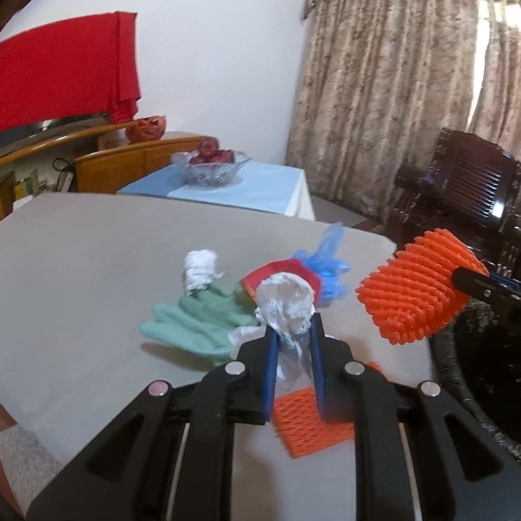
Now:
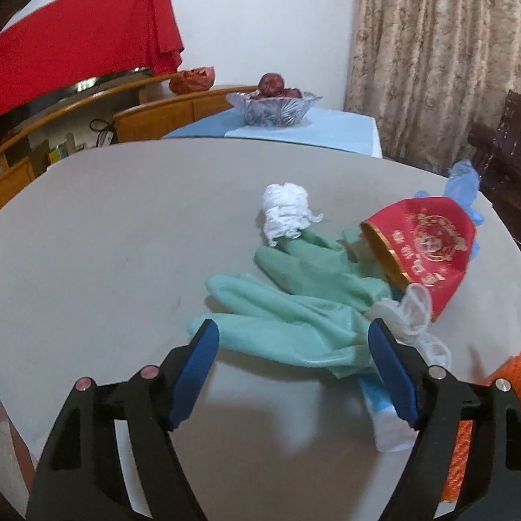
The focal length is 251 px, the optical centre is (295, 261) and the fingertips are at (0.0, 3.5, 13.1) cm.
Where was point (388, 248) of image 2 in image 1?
[253, 297]
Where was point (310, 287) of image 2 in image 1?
[207, 319]
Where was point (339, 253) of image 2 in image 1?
[228, 299]
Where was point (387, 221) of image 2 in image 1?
[256, 279]
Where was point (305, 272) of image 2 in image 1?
[205, 311]
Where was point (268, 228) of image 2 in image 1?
[187, 283]
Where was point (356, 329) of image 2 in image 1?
[225, 343]
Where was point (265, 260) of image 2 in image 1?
[184, 304]
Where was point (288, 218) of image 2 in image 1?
[199, 276]
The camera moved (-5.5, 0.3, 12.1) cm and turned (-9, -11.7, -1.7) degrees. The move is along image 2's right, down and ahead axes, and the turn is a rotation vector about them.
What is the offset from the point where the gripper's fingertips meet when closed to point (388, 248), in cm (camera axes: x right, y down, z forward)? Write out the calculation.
In image 1: (253, 297)
Lens distortion: small
Without the rotation = (253, 297) rotated by (9, 11.7, 1.7) degrees = (304, 257)
Disparity in x = 304 − 388 = -84 px
Pixels from centre = 304 − 295 = 9 px
Depth = (focal length × move right − pixels from centre × move ahead) ÷ disparity = (251 × (-5.5) − 9 × 12.1) ÷ (-84) = (-1380.5 − 108.9) ÷ (-84) = -1489.4 ÷ (-84) = 17.7 cm
Right of the camera ≈ 7.0 cm
Down from the camera ≈ -0.9 cm
From the fingertips = (right, down, depth) − fingertips = (7.0, -0.9, 17.7) − (0.0, 3.5, 13.1) = (7.0, -4.4, 4.6) cm
Between the fingers? no
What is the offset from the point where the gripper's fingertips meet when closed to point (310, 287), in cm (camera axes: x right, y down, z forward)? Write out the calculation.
In image 1: (207, 319)
Lens distortion: too large to triangulate
Depth by eye ≈ 17.7 cm
Right of the camera = (x − centre x) × depth ÷ focal length = (310 − 295) × 17.7 ÷ 251 = 1.1 cm
Down from the camera = (y − centre y) × depth ÷ focal length = (287 − 261) × 17.7 ÷ 251 = 1.8 cm
From the fingertips = (right, down, depth) − fingertips = (1.1, 1.8, 17.7) − (0.0, 3.5, 13.1) = (1.1, -1.7, 4.6) cm
Between the fingers? no
